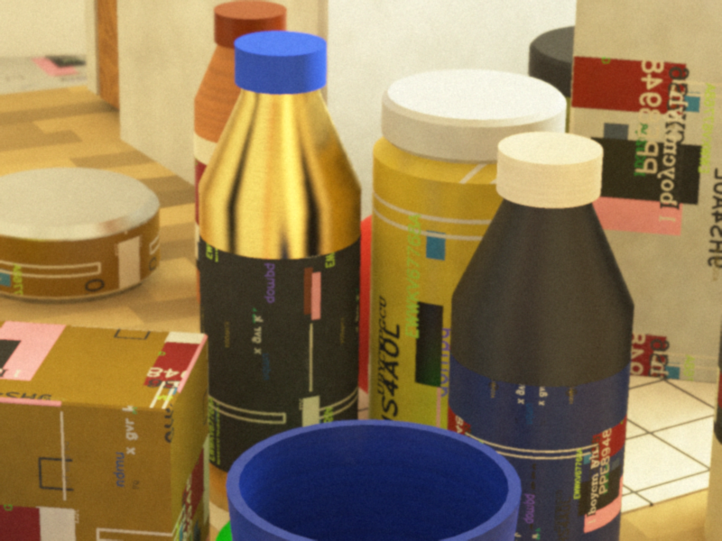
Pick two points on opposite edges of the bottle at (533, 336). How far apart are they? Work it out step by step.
Physical span ≈ 5.3 cm
Edges: (451, 333), (632, 340)
Span in pixels = √((632 − 451)² + (340 − 333)²) = 181 px
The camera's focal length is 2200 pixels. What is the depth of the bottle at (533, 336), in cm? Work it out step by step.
Distance from the camera = focal length × physical span / span in pixels = 2200 × 5.3 / 181 = 64.4 cm
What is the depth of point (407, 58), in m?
0.97
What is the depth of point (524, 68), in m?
1.00
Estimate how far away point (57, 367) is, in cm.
68.3
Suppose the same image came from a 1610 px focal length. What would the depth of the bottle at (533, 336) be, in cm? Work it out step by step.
Distance from the camera = focal length × physical span / span in pixels = 1610 × 5.3 / 181 = 47.1 cm
